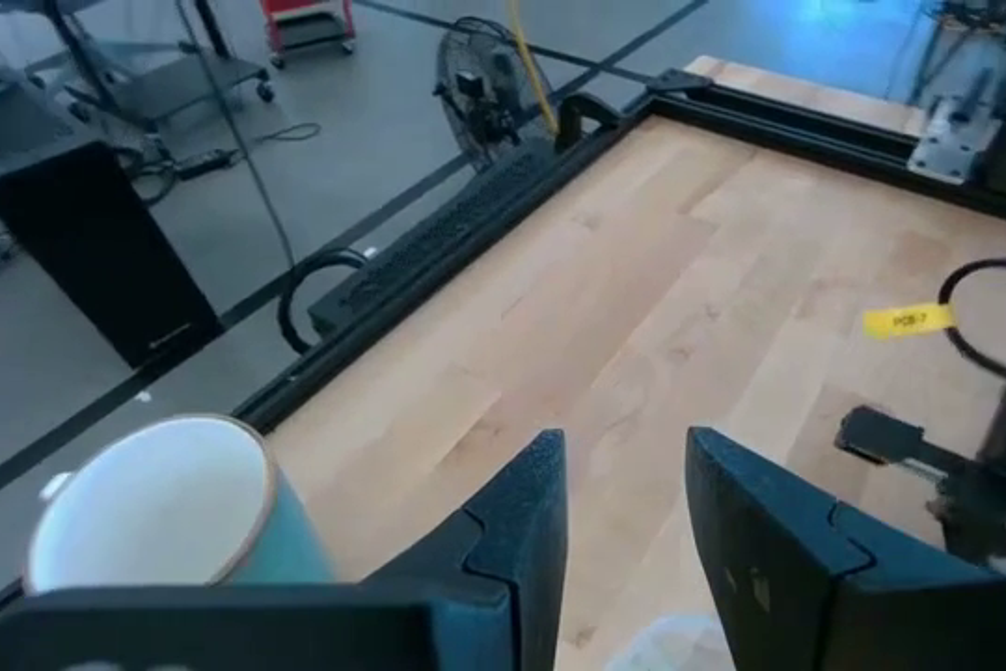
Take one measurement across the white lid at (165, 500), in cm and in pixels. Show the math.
Actual span ≈ 9.4 cm
Endpoints: (46, 507), (272, 495)
Span in pixels = √((272 - 46)² + (507 - 495)²) = 226 px
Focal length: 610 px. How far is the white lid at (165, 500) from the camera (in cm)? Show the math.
Distance = focal length · actual span / span in pixels = 610 · 9.4 / 226 = 25.4 cm
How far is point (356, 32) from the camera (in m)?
3.50
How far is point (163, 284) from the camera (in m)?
1.64
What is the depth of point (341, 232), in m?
2.19
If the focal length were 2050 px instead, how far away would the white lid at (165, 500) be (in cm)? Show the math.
Distance = focal length · actual span / span in pixels = 2050 · 9.4 / 226 = 85.3 cm
